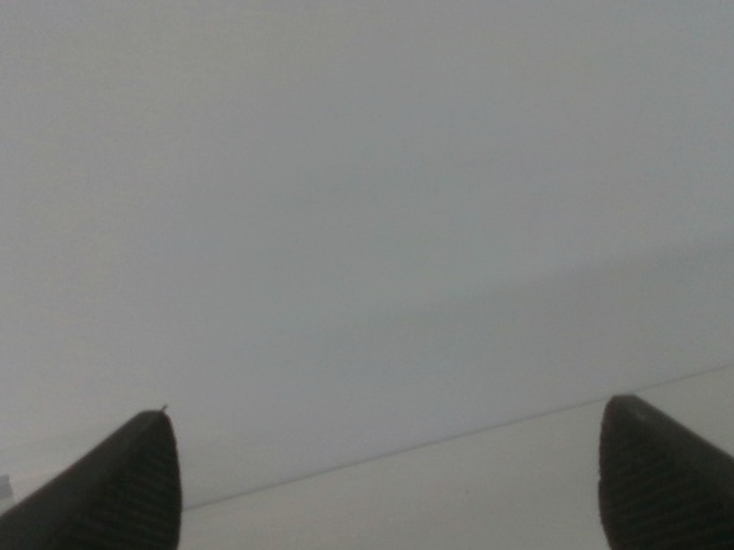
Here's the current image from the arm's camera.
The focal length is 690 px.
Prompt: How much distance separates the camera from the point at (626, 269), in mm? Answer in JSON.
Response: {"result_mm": 756}

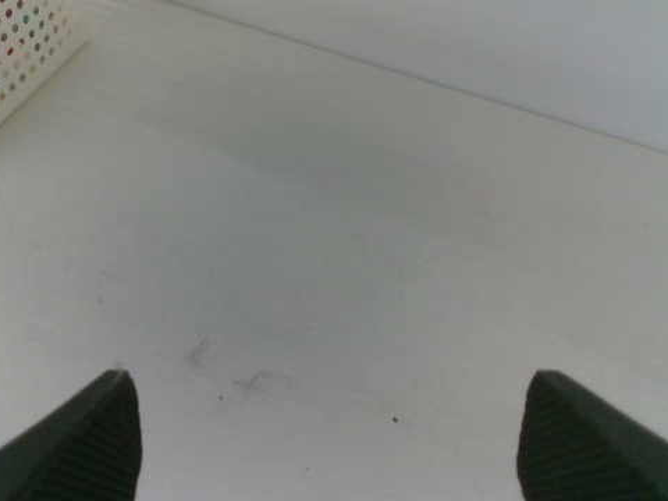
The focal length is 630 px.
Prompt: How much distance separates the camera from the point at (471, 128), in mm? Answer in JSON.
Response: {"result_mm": 617}

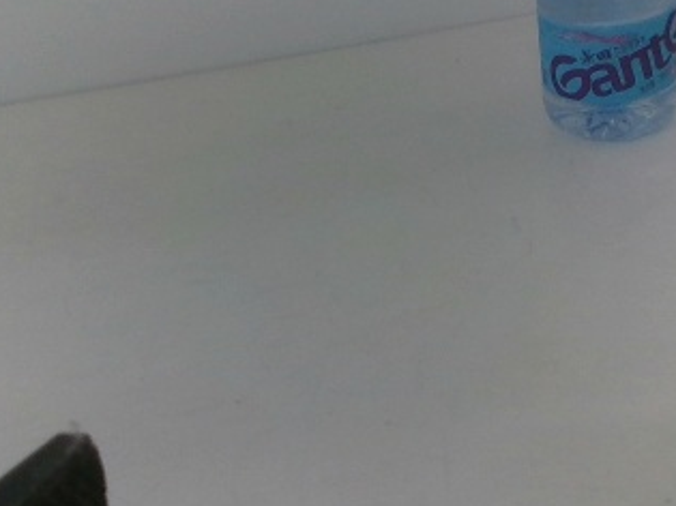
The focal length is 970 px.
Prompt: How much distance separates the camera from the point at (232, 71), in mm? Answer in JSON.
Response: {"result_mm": 614}

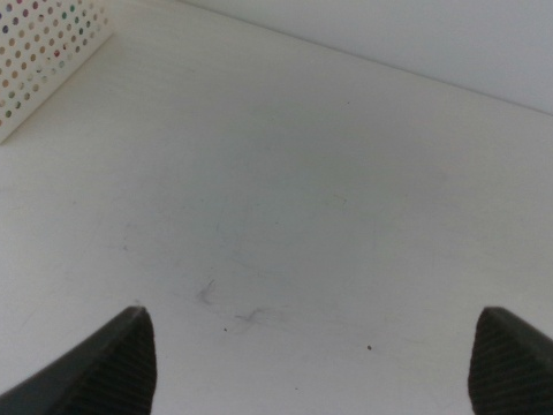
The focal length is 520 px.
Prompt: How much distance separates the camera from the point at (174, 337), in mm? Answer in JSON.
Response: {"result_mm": 449}

